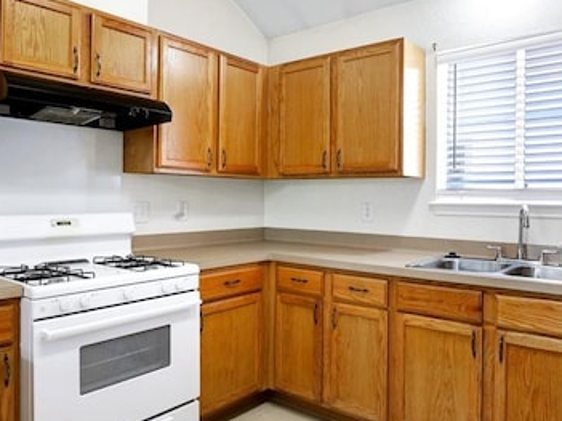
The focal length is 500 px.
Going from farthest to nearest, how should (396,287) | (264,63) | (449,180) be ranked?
(264,63) > (449,180) > (396,287)

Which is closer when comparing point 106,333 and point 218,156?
point 106,333

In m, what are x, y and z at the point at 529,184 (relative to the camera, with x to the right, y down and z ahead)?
(1.37, -0.14, 2.69)

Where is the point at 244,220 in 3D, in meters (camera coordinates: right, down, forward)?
(-0.26, 0.07, 3.68)

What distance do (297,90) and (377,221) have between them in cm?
100

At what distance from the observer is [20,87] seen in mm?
1995

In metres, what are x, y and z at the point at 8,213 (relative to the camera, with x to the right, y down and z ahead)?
(-1.28, 0.01, 2.42)

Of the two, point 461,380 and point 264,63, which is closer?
point 461,380

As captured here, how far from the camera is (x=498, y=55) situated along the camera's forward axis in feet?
9.11

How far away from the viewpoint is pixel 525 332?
207 cm

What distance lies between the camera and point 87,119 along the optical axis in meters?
2.45

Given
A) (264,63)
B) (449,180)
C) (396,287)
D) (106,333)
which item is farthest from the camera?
(264,63)

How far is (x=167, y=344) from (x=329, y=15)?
237cm

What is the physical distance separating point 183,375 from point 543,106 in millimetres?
2330

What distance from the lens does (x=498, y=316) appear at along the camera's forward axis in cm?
214

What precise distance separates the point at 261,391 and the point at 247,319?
0.50m

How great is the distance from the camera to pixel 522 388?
2093mm

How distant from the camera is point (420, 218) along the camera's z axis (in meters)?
3.03

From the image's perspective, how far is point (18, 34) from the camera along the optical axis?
2.20m

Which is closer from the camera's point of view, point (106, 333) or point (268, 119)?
point (106, 333)

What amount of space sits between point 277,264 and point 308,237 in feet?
2.14

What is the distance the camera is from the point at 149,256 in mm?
2779

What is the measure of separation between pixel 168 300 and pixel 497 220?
179 cm
